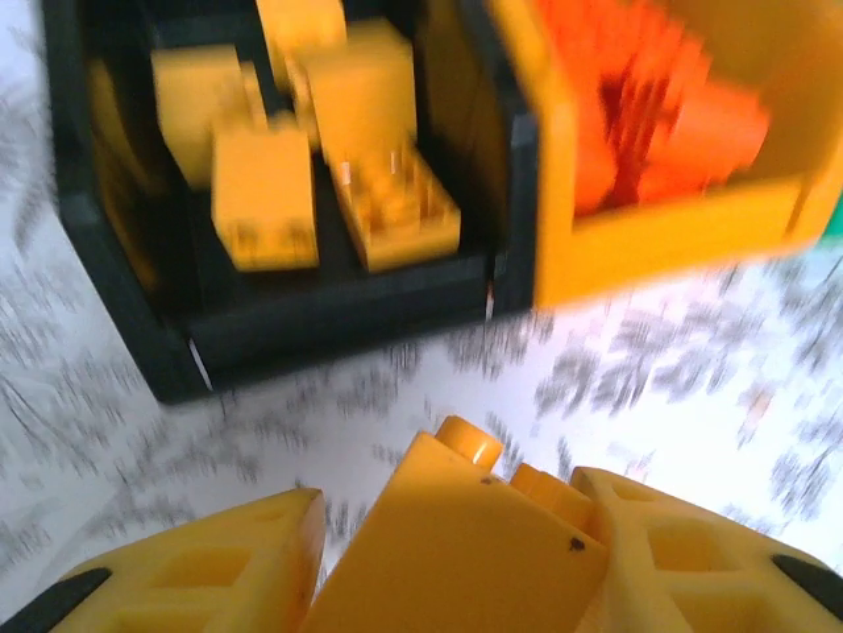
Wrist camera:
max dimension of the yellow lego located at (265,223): 5.0 cm
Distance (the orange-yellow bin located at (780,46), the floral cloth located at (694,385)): 12.8 cm
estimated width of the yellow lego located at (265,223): 3.1 cm
